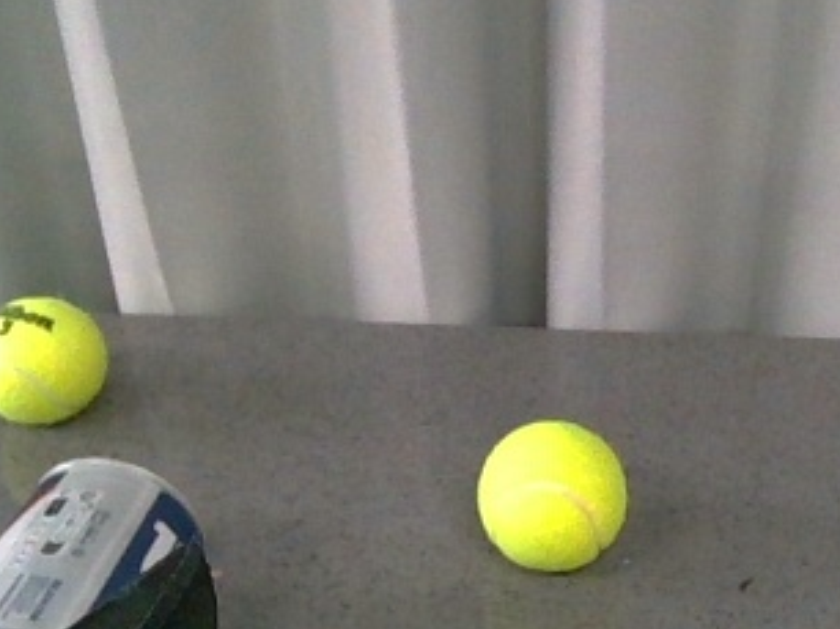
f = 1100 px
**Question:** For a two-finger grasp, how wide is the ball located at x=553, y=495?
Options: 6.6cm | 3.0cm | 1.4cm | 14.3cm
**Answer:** 6.6cm

